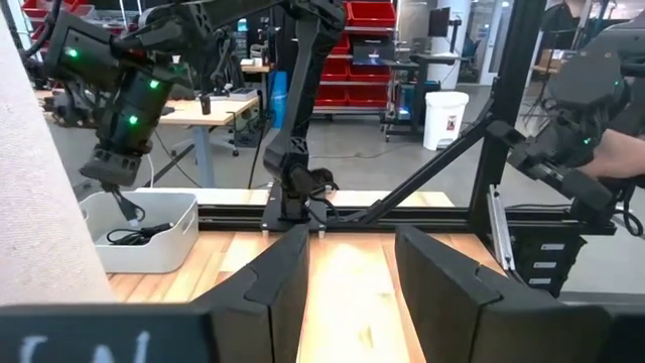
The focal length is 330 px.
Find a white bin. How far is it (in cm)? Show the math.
Pixel: (446, 104)
Endpoints: (425, 120), (460, 122)
Span in the image = √((460 − 425)² + (122 − 120)²) = 35 px
Actual span ≈ 39.3 cm
Depth = focal length × actual span ÷ span in the image = 330 × 39.3 ÷ 35 = 370.5 cm
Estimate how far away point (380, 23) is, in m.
3.642
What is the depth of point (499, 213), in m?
0.583
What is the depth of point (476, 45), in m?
4.318
